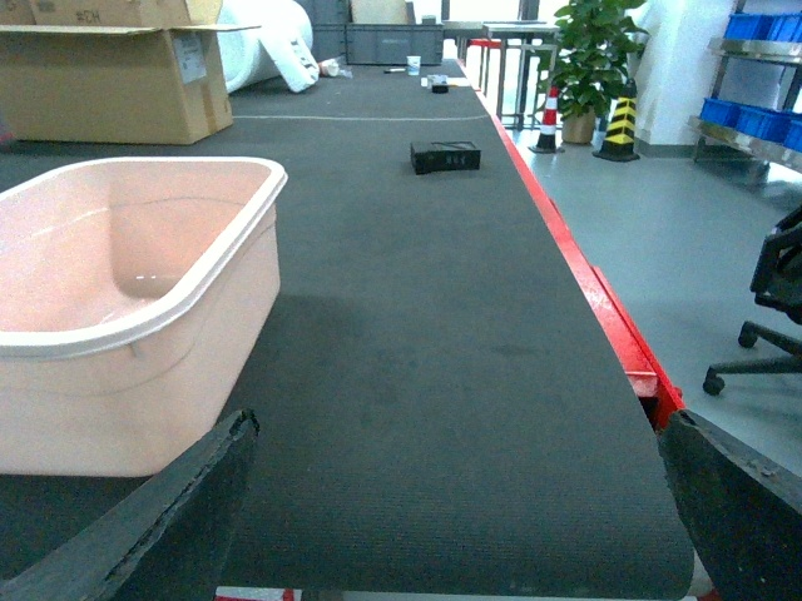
Q: Estimate the distance from the camera to the box located at x=139, y=313.
A: 0.265 m
Q: The box located at x=139, y=313, left or right of the fingertips, and how much?
A: left 0.155 m
